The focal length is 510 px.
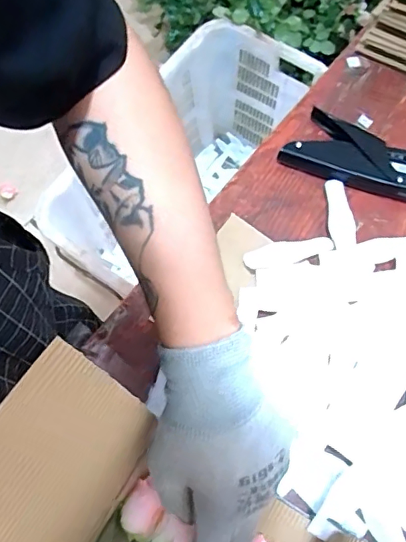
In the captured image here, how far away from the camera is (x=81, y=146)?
311 mm

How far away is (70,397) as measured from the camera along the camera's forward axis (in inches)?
9.87

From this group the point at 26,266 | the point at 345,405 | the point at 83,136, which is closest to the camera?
the point at 26,266

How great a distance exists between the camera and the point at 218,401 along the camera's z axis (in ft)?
0.937

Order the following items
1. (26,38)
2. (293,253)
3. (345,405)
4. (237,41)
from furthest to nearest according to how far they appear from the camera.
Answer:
(237,41) > (293,253) > (345,405) > (26,38)

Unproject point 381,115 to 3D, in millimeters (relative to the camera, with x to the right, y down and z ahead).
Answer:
(204, -175, 585)

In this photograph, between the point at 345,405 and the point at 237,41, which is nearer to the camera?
the point at 345,405

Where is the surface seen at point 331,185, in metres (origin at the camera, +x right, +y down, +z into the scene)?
(0.138, -0.090, 0.544)

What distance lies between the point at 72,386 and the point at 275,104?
1.278 metres

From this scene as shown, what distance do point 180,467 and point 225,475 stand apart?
1.08 inches

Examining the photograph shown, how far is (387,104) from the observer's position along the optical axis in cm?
59.5

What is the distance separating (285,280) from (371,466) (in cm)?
18.7

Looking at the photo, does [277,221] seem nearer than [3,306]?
No

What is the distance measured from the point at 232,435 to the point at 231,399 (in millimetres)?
21

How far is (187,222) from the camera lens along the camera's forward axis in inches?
12.30

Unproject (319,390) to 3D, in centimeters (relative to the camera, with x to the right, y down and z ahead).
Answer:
(10.5, 10.8, 44.5)

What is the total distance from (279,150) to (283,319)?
0.205m

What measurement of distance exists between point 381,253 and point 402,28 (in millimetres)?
277

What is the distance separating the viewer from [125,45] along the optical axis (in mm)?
304

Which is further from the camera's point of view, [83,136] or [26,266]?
[83,136]

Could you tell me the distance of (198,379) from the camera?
0.285 metres

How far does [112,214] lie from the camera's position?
1.029 feet

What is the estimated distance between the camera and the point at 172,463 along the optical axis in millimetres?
291
